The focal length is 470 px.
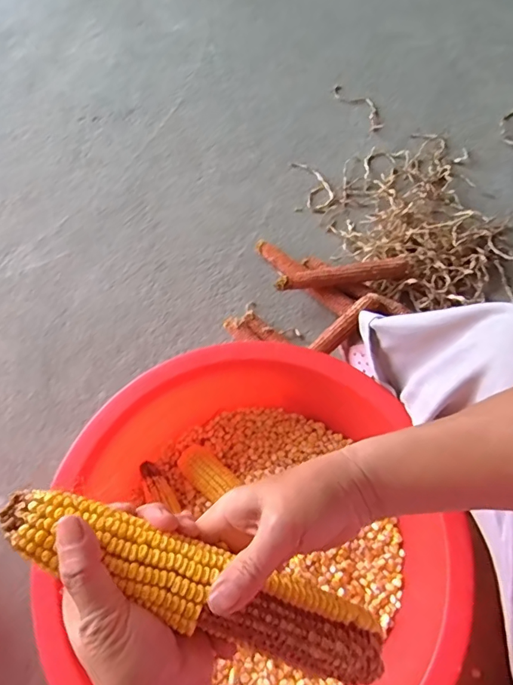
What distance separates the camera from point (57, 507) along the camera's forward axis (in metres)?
0.261

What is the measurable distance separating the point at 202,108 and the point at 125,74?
0.890 feet

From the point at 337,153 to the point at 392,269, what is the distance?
0.316m

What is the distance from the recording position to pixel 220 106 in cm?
108.8

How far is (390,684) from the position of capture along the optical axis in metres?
0.582

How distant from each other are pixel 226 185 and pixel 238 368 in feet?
1.515

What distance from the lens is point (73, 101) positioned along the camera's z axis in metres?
1.083

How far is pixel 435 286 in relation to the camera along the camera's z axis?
84.3 cm

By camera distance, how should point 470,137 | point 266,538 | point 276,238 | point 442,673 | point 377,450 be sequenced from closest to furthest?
point 266,538
point 377,450
point 442,673
point 276,238
point 470,137

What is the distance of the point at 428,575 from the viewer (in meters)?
0.641

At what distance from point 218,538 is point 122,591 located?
2.56 inches

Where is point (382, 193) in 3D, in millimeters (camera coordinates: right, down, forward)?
(257, -304, 951)

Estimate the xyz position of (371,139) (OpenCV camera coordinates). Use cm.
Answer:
(24.4, -43.0, 98.7)

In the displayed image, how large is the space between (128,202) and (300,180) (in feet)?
1.237

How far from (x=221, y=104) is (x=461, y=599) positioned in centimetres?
106.3

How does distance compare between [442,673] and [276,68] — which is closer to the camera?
[442,673]

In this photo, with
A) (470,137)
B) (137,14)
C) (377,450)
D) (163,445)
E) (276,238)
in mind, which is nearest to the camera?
(377,450)

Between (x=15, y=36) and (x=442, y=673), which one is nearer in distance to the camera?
(x=442, y=673)

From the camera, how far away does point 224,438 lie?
753mm

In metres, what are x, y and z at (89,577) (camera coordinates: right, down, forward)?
(-0.085, 0.120, 0.238)

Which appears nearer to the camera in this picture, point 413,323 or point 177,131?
point 413,323

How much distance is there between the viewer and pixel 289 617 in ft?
0.895

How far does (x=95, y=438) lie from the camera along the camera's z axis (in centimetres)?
65.1
